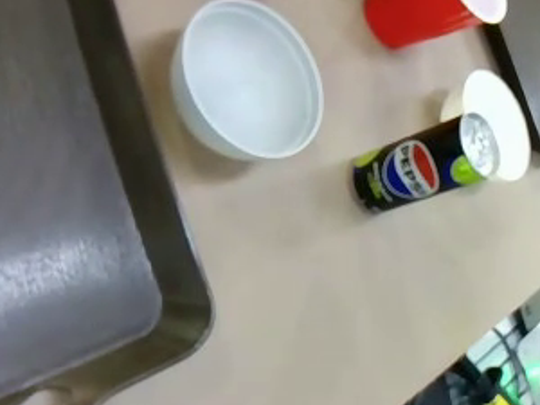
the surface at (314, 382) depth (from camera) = 45 cm.
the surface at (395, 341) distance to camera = 51 cm.
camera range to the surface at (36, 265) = 34 cm.
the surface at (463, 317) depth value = 58 cm.
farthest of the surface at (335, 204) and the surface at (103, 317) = The surface at (335, 204).
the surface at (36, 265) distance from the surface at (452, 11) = 39 cm.
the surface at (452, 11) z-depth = 53 cm.
